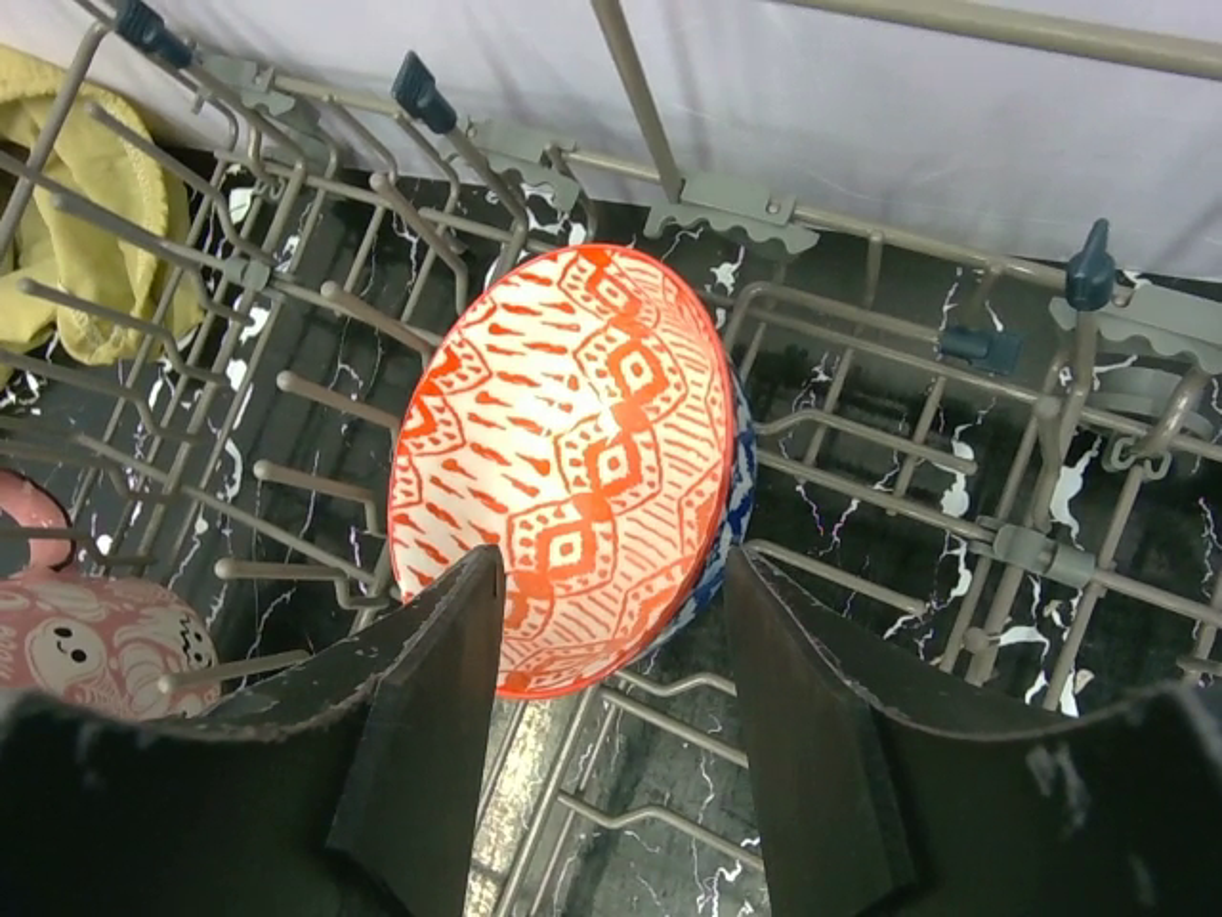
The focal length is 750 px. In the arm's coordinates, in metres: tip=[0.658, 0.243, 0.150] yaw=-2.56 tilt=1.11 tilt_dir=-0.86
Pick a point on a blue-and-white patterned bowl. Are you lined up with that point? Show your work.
Blue-and-white patterned bowl: pixel (739, 501)
Where the gripper would land if lowered vertically: (653, 578)
Error right in the image ≈ 0.022 m
Error up in the image ≈ 0.018 m
Image right, in the arm's axes = (cos(yaw), sin(yaw)) = (cos(-2.56), sin(-2.56)) = (-0.836, -0.549)
Image up, in the arm's axes = (-sin(yaw), cos(yaw)) = (0.549, -0.836)
Move = error right · image right + error up · image up = 0.022 · (-0.836, -0.549) + 0.018 · (0.549, -0.836) = (-0.009, -0.027) m
New position = tip + move = (0.658, 0.243) + (-0.009, -0.027) = (0.649, 0.216) m
Length of the move = √((-0.009)² + (-0.027)²) = 0.028 m
Lined up (within 0.02 m)? 0.028 ≥ 0.02, so no
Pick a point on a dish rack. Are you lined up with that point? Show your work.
Dish rack: pixel (159, 449)
Where the gripper would land if lowered vertically: (653, 578)
Error right in the image ≈ -0.256 m
Error up in the image ≈ 0.073 m
Image right, in the arm's axes = (cos(yaw), sin(yaw)) = (cos(-2.56), sin(-2.56)) = (-0.836, -0.549)
Image up, in the arm's axes = (-sin(yaw), cos(yaw)) = (0.549, -0.836)
Move = error right · image right + error up · image up = -0.256 · (-0.836, -0.549) + 0.073 · (0.549, -0.836) = (0.254, 0.080) m
New position = tip + move = (0.658, 0.243) + (0.254, 0.080) = (0.912, 0.323) m
Length of the move = √(0.254² + 0.080²) = 0.266 m
Lined up (within 0.02 m)? 0.266 ≥ 0.02, so no
